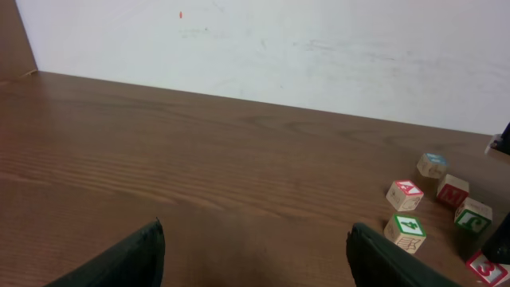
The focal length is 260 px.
If I poke the blue-faced cube at (433, 164) on its right side, will it slide toward the centre of the photo?
[A] no
[B] yes
=> B
Starting from the middle of the photo, should the arm slide right or left to touch the blue-faced cube at (433, 164)?
[A] left
[B] right
=> B
If the gripper ignored the item closer to the image's top edge, which of the blue-faced cube at (433, 164) or the green-faced cube at (473, 214) would it pick?
[A] the blue-faced cube
[B] the green-faced cube
=> B
